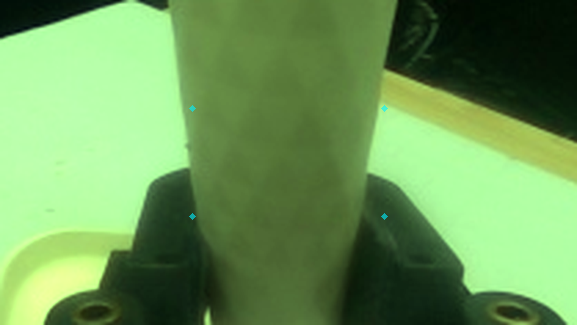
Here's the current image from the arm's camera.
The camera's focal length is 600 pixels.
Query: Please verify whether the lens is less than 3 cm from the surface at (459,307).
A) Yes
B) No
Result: B) No
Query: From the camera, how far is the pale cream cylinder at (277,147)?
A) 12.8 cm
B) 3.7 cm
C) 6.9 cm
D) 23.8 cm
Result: C) 6.9 cm
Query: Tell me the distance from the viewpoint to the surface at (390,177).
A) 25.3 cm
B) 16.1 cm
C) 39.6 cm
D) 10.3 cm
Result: C) 39.6 cm
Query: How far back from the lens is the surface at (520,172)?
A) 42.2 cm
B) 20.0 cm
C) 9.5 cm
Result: A) 42.2 cm
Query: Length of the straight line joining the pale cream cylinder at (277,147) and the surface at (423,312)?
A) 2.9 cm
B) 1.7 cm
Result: A) 2.9 cm
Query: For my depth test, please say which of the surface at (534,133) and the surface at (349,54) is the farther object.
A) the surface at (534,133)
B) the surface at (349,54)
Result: A) the surface at (534,133)
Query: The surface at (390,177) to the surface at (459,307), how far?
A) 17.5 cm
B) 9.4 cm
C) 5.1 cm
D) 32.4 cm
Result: D) 32.4 cm
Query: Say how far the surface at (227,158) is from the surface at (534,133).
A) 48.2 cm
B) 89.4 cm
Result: A) 48.2 cm
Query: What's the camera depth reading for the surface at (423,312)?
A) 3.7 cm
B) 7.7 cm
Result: B) 7.7 cm
